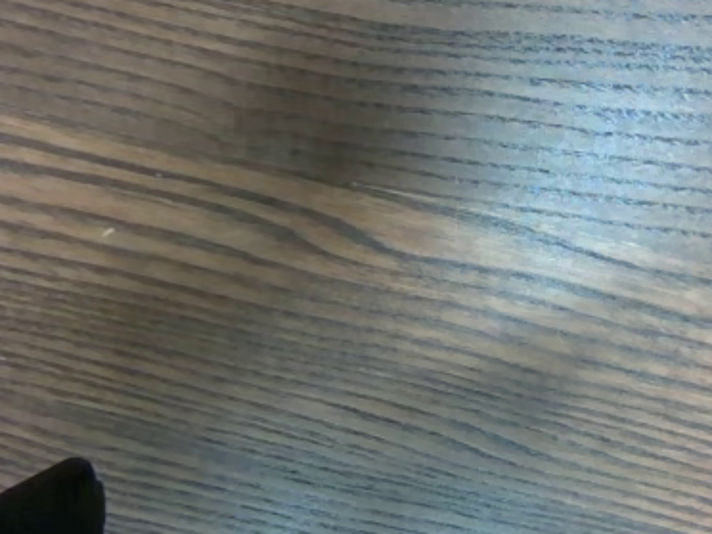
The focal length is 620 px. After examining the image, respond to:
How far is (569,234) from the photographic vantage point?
15.3 cm

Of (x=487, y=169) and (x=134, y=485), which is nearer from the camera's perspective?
(x=487, y=169)

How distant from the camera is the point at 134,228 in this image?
0.17 meters

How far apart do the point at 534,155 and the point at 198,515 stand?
132 mm

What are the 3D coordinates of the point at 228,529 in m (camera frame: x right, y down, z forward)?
(-0.035, 0.072, 0.174)

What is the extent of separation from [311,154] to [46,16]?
7.3 cm

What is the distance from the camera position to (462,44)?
150 mm

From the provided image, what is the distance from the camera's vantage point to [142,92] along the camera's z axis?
6.32 inches

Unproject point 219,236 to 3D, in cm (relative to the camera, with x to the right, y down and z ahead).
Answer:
(-3.4, -0.8, 16.3)

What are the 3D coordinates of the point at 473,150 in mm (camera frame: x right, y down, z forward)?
(29, -29, 153)

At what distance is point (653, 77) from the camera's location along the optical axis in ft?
0.48

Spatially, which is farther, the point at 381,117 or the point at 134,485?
the point at 134,485

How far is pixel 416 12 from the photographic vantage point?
0.15 metres

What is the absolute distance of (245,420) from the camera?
6.66 inches

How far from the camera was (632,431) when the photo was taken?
0.516 ft

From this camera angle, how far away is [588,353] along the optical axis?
156 millimetres

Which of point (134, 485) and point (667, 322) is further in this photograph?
point (134, 485)

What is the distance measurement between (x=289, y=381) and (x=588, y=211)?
0.09 meters

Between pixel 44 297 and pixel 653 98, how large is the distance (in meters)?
0.16

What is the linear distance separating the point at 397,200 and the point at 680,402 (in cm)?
9.1

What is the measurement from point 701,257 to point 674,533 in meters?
0.08
